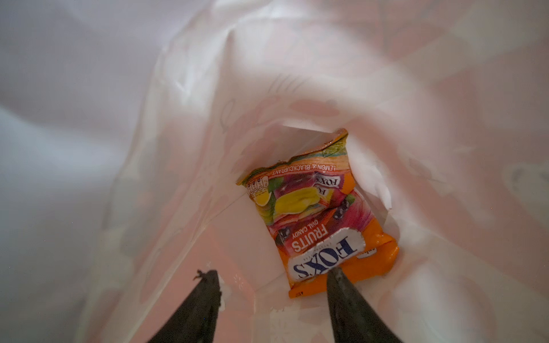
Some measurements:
From where this photo was taken, how far away is the point at [271, 195]? In cm, please.
The camera is 21.6 centimetres from the point at [271, 195].

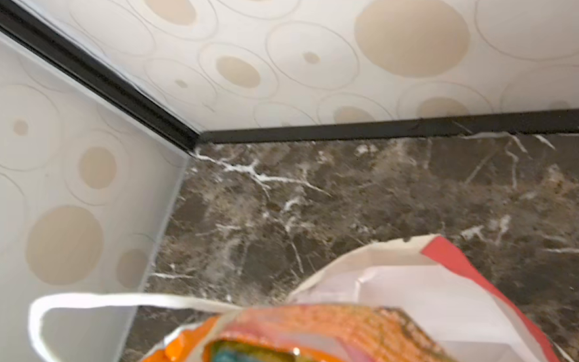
From where this photo was taken, how far away is the point at [568, 108]? In cm, please.
The camera is 41.0 centimetres from the point at [568, 108].

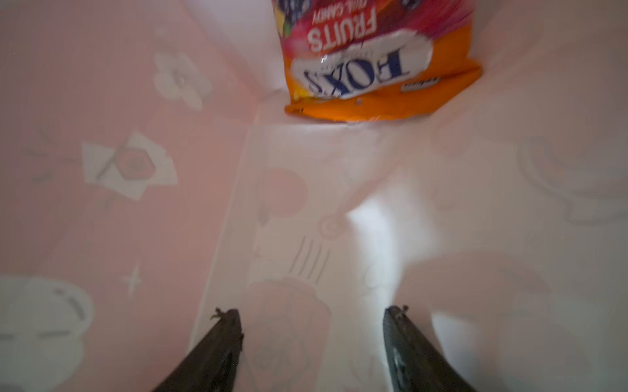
From where this photo was taken, how far away is the point at [309, 96]? In cm, please.
The camera is 16.4 centimetres from the point at [309, 96].

